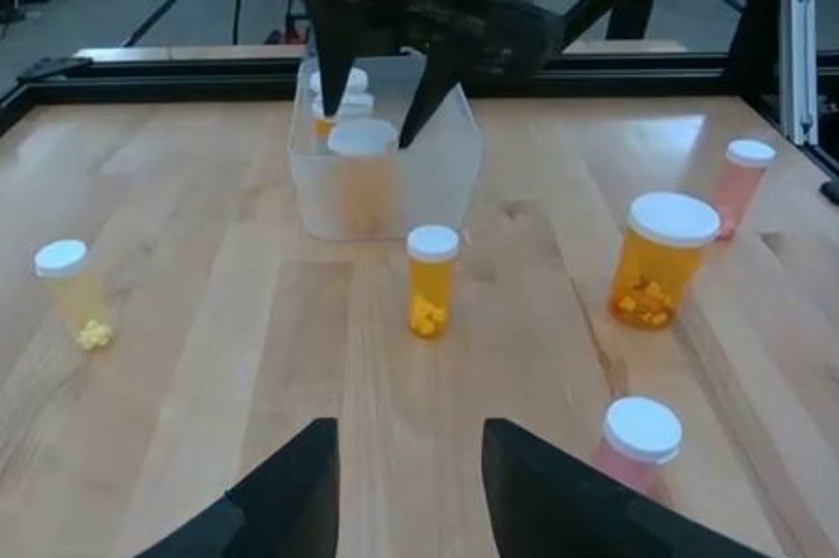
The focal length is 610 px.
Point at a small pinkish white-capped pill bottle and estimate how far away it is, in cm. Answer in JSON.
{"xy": [643, 429], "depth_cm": 22.0}
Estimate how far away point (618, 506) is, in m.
0.07
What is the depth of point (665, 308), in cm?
34.2
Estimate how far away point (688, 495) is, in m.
0.27
